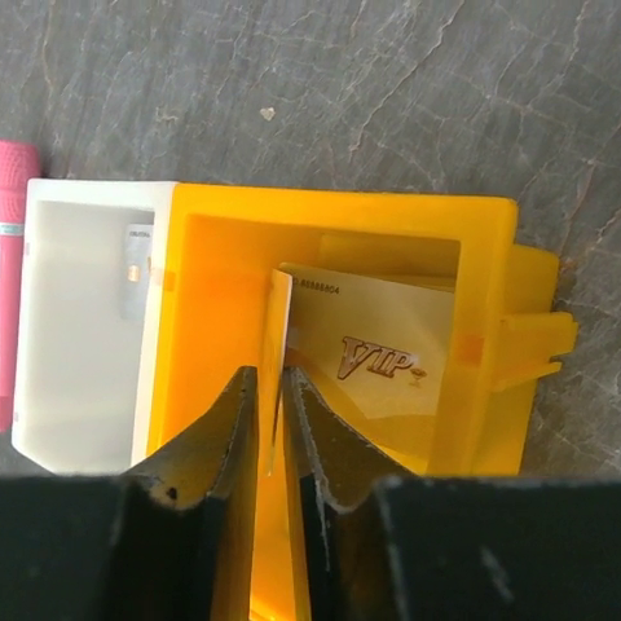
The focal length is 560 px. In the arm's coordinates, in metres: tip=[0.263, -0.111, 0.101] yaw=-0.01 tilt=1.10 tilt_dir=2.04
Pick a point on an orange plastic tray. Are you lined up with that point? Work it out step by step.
Orange plastic tray: pixel (338, 214)
Going straight down, the gripper lands at: (377, 366)
Error right in the image ~ 0.013 m, after correcting for the viewing angle (in raw pixels, the point is left of the landing spot)
Error up in the image ~ 0.044 m
Image right, in the arm's axes = (cos(yaw), sin(yaw)) = (cos(-0.01), sin(-0.01)) = (1.000, -0.010)
Image up, in the arm's axes = (-sin(yaw), cos(yaw)) = (0.010, 1.000)
Move = error right * image right + error up * image up = 0.013 * (1.000, -0.010) + 0.044 * (0.010, 1.000) = (0.013, 0.044) m
New position = tip + move = (0.263, -0.111) + (0.013, 0.044) = (0.276, -0.067) m
Distance to move = sqrt(0.013**2 + 0.044**2) = 0.046 m
Lined up (within 0.02 m)? 0.046 >= 0.02, so no
